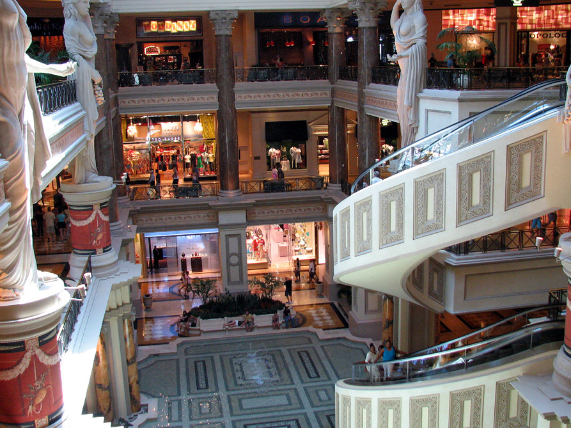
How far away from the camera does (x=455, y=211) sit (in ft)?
28.5

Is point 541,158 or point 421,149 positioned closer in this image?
point 541,158

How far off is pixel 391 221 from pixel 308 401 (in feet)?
18.2

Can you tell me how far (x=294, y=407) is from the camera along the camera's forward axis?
44.2ft

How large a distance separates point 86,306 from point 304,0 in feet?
37.1

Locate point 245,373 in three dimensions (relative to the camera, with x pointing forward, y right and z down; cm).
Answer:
(1508, -92, 364)

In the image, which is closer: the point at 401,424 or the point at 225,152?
the point at 401,424

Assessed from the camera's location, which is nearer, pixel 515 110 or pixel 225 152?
pixel 515 110

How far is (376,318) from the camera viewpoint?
16760 millimetres

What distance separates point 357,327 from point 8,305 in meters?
12.2

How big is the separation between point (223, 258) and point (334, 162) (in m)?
4.25

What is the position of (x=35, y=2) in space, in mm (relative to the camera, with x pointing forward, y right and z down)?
(18350, -6930, -5867)

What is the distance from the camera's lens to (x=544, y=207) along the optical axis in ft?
26.2

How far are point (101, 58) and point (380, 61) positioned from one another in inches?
394

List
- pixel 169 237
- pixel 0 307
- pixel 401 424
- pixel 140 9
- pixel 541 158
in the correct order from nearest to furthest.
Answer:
pixel 0 307 → pixel 541 158 → pixel 401 424 → pixel 140 9 → pixel 169 237

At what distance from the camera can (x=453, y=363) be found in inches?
372

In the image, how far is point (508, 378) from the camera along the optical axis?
28.3 feet

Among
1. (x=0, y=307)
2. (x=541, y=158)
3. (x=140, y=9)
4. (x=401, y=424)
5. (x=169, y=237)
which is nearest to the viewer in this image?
(x=0, y=307)

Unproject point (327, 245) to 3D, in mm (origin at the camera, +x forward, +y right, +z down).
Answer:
(19973, 1279, 969)

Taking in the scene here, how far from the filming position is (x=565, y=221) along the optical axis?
1158 centimetres

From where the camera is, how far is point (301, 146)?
73.5 ft

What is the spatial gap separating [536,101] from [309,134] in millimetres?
14080

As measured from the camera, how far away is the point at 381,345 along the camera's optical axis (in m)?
12.5
